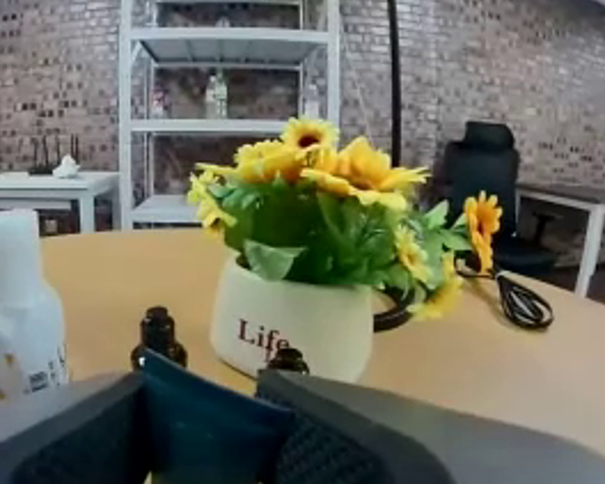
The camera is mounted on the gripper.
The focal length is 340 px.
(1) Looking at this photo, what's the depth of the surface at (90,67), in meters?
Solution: The surface at (90,67) sits about 1.78 metres away.
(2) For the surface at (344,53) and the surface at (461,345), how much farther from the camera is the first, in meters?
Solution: Looks like 1.77 metres.
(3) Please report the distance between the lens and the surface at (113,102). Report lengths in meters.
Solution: Close to 1.88 metres.
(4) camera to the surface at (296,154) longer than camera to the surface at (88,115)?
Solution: no
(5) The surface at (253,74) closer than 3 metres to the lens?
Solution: yes
